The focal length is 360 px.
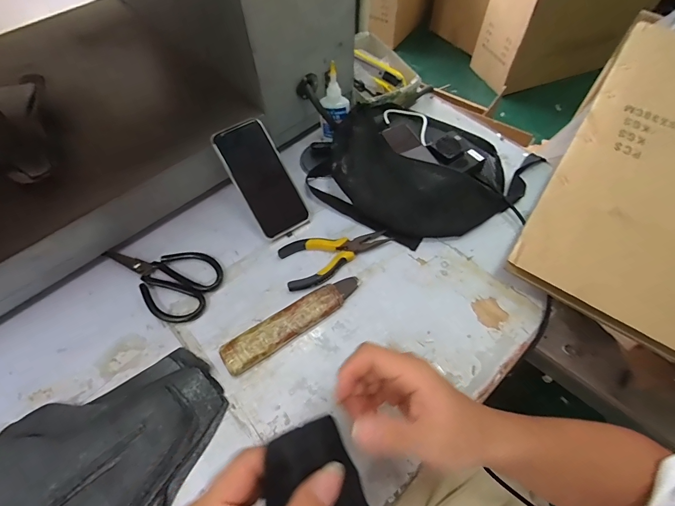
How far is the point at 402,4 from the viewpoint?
6.493 ft

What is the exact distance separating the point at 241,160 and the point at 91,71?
324 millimetres

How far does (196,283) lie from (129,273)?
0.304 feet

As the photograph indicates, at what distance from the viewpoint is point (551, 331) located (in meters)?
1.076

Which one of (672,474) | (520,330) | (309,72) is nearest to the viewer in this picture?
(672,474)

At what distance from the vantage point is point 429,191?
1.663 ft

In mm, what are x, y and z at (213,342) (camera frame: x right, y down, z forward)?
(-152, 111, 442)

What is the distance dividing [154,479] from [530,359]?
3.507ft

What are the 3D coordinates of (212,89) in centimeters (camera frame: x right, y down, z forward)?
(-19.3, -25.3, 55.6)

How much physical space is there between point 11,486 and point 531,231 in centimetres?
64.7

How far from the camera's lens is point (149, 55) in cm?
62.2

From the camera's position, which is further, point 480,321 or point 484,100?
point 484,100

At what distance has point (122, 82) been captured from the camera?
57.8 cm

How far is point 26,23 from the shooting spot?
66.2 centimetres

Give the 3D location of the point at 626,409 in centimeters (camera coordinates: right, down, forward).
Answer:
(81.3, 44.1, 101.1)

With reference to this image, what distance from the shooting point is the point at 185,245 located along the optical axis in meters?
0.511

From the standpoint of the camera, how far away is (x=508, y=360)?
425 millimetres

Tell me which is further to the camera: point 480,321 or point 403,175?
point 403,175

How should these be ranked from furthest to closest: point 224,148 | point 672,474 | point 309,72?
point 309,72 → point 224,148 → point 672,474

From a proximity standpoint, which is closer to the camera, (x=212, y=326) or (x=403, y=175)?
(x=212, y=326)

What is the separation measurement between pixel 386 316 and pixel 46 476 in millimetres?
393

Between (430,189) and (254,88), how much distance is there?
28.4cm

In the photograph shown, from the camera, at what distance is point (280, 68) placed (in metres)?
0.497
